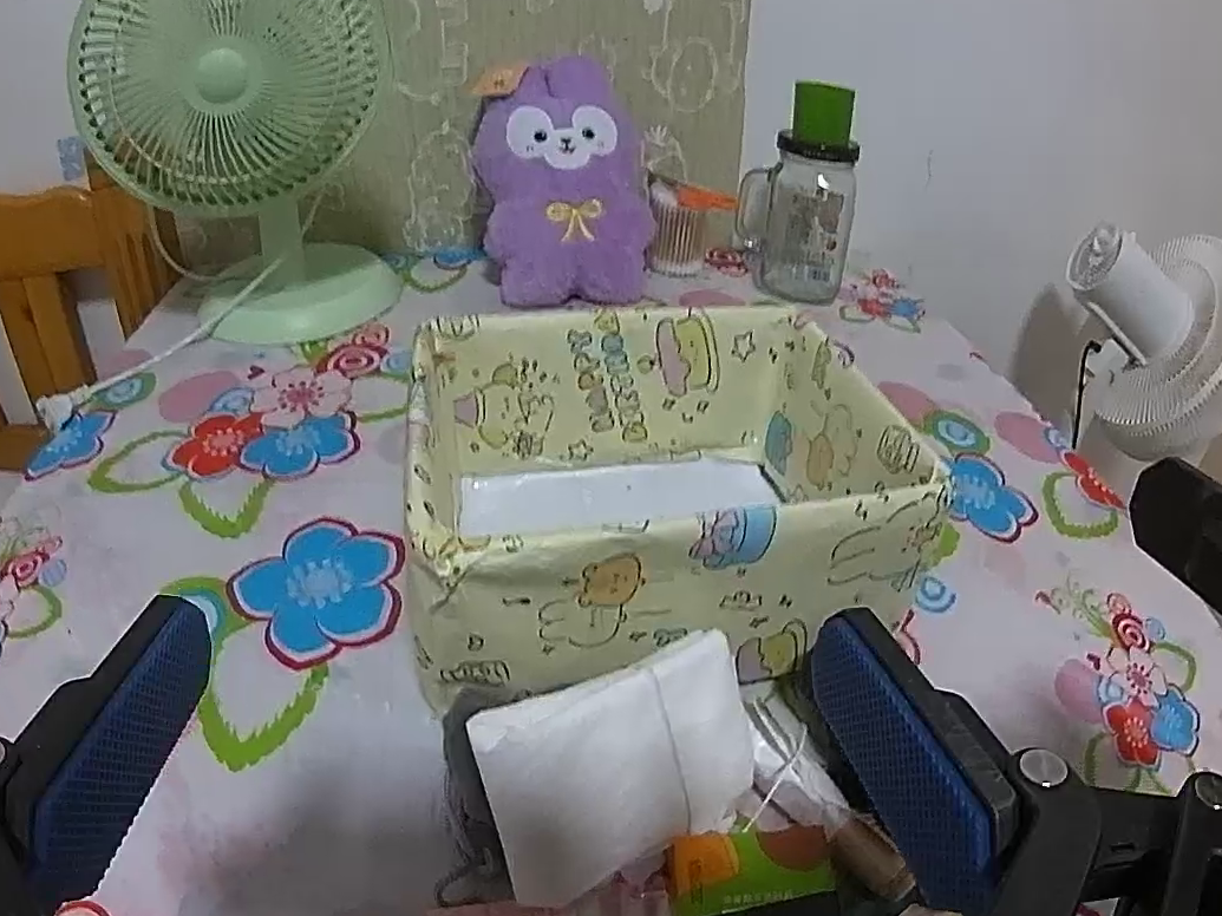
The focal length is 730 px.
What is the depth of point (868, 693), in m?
0.09
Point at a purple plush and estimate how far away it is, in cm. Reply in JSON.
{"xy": [566, 184], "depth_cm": 55.1}
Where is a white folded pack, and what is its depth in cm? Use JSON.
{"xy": [613, 763], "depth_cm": 19.1}
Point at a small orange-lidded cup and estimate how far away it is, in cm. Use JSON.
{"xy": [684, 231], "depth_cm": 61.5}
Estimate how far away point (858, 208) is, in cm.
68.8
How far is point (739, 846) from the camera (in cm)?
18.8
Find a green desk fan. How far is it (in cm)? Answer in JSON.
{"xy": [235, 102], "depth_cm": 39.8}
